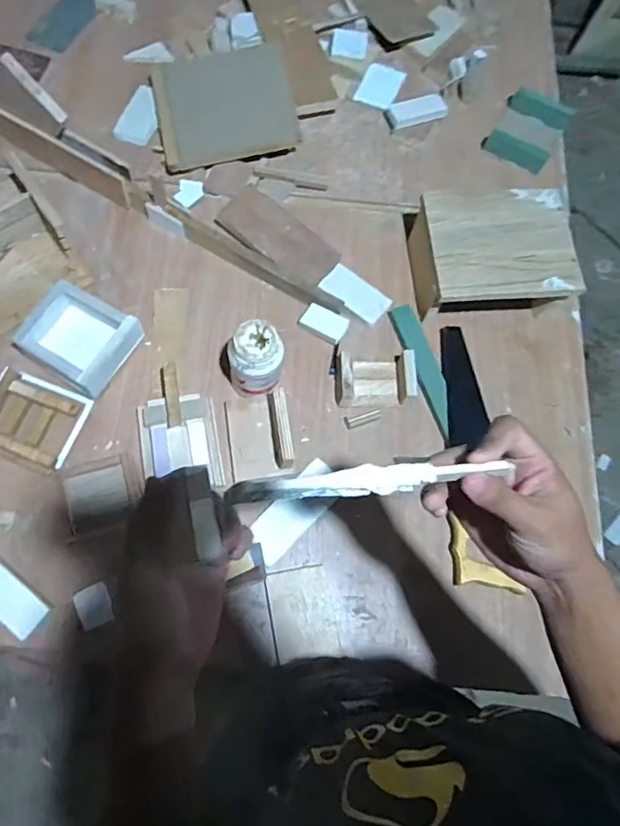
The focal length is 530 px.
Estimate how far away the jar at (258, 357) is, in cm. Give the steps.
Edge pixels: (255, 319), (255, 396)
Actual size ~ 11.3 cm
Apparent size = 396 - 319 = 77 px
Depth = focal length * actual size / apparent size = 530 * 11.3 / 77 = 77.8 cm
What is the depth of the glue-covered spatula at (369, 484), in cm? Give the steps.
Edge pixels: (227, 490), (514, 471)
Actual size ~ 16.7 cm
Apparent size = sqrt((514 - 227)**2 + (490 - 471)**2) = 288 px
Depth = focal length * actual size / apparent size = 530 * 16.7 / 288 = 30.7 cm
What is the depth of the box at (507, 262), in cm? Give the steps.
Edge pixels: (408, 254), (576, 254)
Actual size ~ 27.2 cm
Apparent size = 576 - 408 = 168 px
Depth = focal length * actual size / apparent size = 530 * 27.2 / 168 = 85.8 cm
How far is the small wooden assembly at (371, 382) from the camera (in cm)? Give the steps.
Edge pixels: (334, 378), (416, 378)
Actual size ~ 12.9 cm
Apparent size = 416 - 334 = 82 px
Depth = focal length * actual size / apparent size = 530 * 12.9 / 82 = 83.4 cm
